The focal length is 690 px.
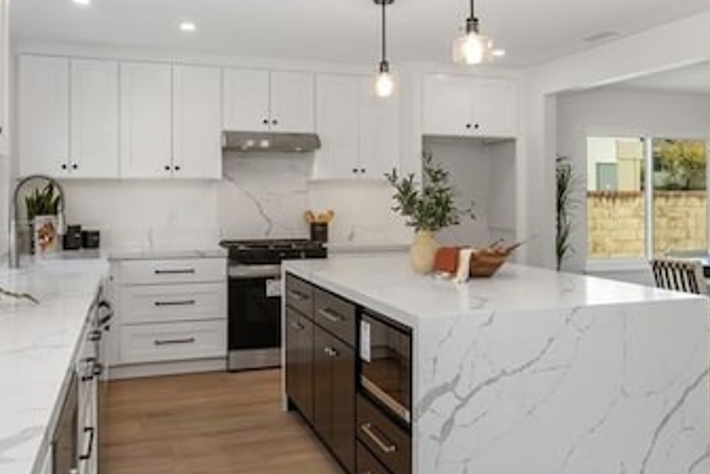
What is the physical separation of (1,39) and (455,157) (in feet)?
15.2

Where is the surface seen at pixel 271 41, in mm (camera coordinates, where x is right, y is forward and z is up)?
(-594, 4906, 1402)

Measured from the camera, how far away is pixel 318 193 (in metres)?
5.96

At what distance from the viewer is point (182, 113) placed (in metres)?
5.29

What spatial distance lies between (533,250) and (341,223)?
1.70 metres

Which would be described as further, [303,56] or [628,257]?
[628,257]

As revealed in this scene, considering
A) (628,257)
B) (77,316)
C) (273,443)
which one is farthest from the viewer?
(628,257)

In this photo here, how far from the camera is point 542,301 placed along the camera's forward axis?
244cm

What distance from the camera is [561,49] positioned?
521cm

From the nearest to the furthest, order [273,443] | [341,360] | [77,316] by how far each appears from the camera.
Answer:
[77,316] → [341,360] → [273,443]

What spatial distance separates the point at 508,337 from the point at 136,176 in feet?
12.2

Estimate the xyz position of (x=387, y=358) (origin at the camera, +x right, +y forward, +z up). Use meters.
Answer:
(0.12, 2.52, -0.44)

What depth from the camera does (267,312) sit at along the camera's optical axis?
528cm

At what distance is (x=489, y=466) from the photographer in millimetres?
2284

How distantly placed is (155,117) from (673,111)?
5.22m

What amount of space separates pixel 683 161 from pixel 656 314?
18.0ft

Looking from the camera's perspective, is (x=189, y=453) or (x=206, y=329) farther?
(x=206, y=329)

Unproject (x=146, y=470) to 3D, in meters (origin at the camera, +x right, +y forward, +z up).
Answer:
(-0.97, 3.34, -1.09)

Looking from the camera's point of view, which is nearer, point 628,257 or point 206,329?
point 206,329

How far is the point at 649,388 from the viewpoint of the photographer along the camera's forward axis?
2473 mm

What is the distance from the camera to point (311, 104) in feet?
18.4

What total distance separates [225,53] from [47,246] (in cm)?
192

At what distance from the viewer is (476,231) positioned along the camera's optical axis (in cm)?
662
